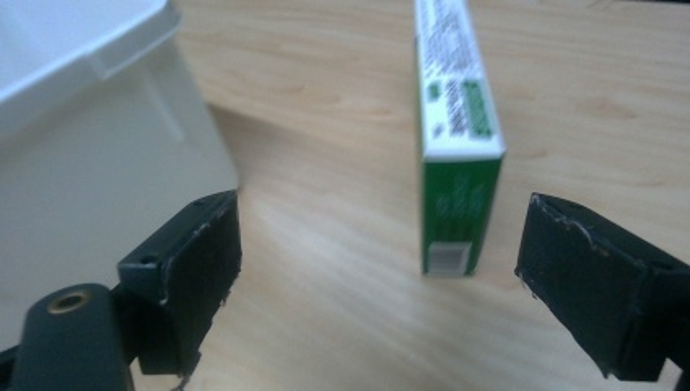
what is distance of the green-and-white carton at (x=456, y=137) to the camera
[centimeters]

12.8 centimetres, roughly.

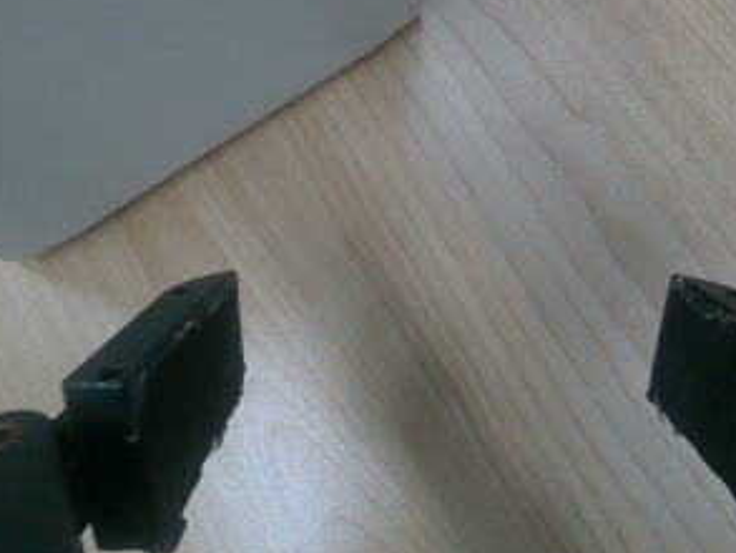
what is distance of the white box at (x=116, y=94) to the camera
[centimeters]

12.5 centimetres, roughly.

